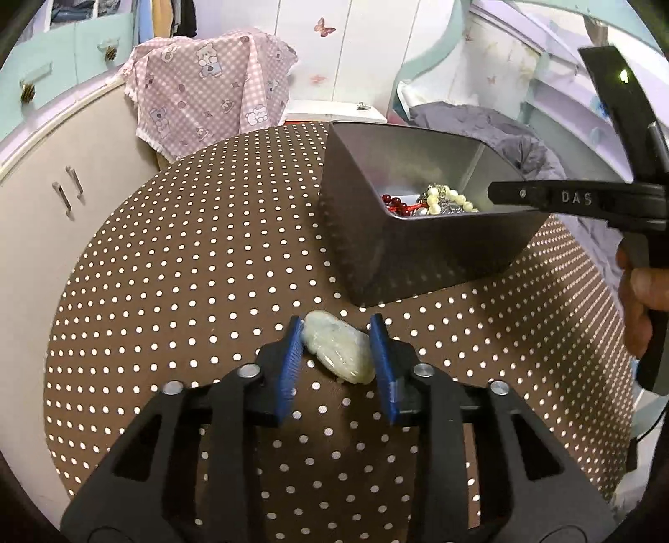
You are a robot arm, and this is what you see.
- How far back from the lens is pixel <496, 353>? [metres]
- Somewhere near 0.131 m.
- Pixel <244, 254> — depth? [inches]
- Pixel <244, 254> sits about 6.1 in away.
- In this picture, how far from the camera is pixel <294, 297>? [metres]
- Approximately 0.142 m.
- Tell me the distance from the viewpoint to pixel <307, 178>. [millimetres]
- I'd estimate 219 mm.
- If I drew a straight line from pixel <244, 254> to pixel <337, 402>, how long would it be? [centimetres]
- About 10.3 cm.
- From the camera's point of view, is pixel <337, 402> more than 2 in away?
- Yes
